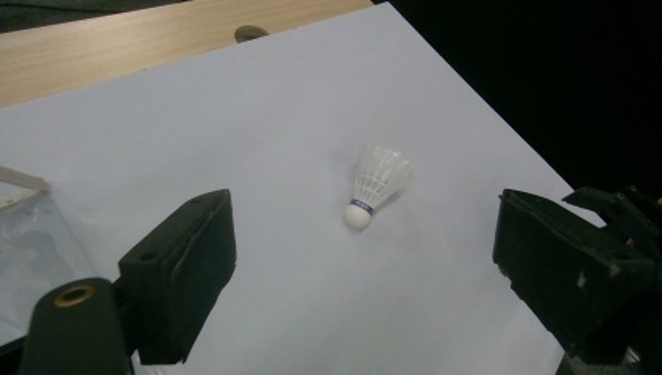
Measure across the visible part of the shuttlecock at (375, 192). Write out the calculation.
Physical span ≈ 7.8 cm
Opposite edges: (365, 227), (389, 150)
Span in the image = √((389 − 365)² + (227 − 150)²) = 81 px
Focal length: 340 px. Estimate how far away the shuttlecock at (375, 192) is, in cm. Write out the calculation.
Depth = focal length × physical span / span in the image = 340 × 7.8 / 81 = 32.7 cm
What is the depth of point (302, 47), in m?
0.433
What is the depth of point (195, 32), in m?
0.414
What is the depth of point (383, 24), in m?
0.522
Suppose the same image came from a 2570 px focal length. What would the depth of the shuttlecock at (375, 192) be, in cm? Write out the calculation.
Depth = focal length × physical span / span in the image = 2570 × 7.8 / 81 = 247.5 cm
